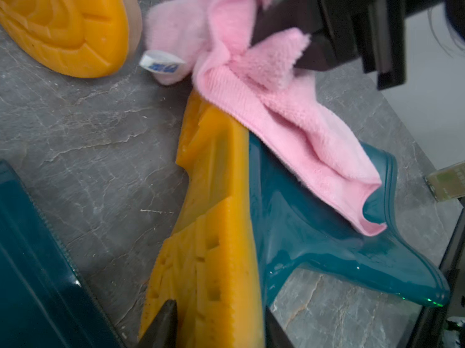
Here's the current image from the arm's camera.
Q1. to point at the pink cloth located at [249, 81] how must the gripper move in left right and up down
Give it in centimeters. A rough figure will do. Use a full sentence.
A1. The horizontal and vertical correction to target the pink cloth is 2 cm to the right and 9 cm up.

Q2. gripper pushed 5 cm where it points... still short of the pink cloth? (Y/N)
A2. Y

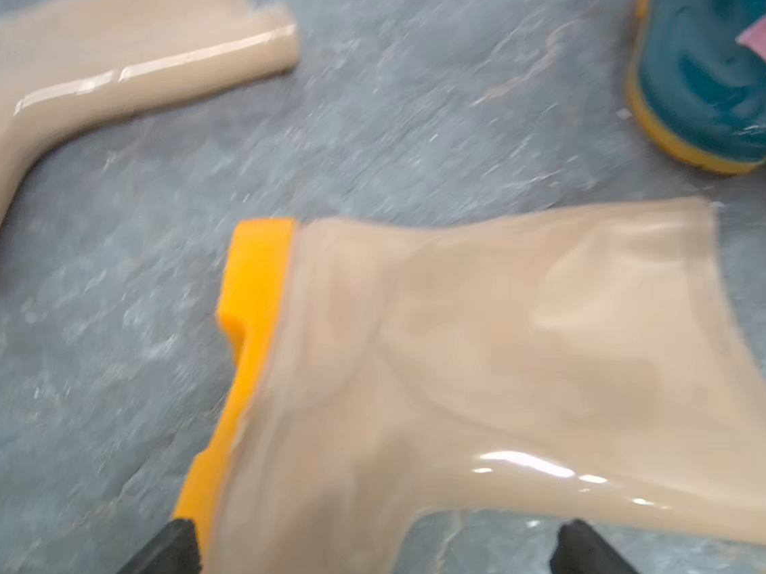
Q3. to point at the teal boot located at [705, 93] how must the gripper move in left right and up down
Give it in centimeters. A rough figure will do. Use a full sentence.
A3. The horizontal and vertical correction to target the teal boot located at [705, 93] is 21 cm to the right and 5 cm up.

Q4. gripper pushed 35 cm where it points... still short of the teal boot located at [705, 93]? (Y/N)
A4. N

